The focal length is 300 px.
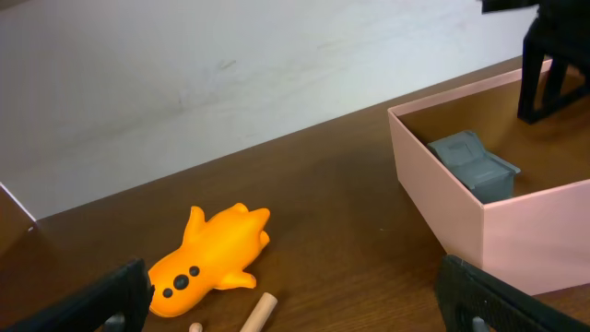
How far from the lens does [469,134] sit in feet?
1.009

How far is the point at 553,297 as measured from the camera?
0.733 ft

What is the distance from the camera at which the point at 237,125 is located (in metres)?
0.615

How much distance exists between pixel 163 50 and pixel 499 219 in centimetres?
55.9

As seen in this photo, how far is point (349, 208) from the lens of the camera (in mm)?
377

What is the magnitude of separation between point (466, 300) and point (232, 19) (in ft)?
1.827

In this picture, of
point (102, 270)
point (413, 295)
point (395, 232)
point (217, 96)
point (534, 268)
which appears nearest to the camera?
point (534, 268)

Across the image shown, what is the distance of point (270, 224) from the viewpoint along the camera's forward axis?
15.73 inches

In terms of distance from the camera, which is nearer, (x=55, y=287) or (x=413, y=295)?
(x=413, y=295)

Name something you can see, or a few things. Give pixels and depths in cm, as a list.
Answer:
- box wall [525, 230]: 20.2 cm
- orange toy [211, 256]: 30.0 cm
- wooden peg [258, 313]: 26.8 cm

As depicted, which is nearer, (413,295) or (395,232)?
(413,295)

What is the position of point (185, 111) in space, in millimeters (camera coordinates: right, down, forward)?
(-217, -110, 588)

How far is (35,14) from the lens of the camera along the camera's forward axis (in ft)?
1.606

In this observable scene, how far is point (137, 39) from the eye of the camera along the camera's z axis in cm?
52.2

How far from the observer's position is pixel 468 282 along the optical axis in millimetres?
78

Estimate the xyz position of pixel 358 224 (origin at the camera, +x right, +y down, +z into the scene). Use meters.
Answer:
(0.073, 0.067, 0.351)

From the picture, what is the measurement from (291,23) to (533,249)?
1.607ft

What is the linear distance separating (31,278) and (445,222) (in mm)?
593
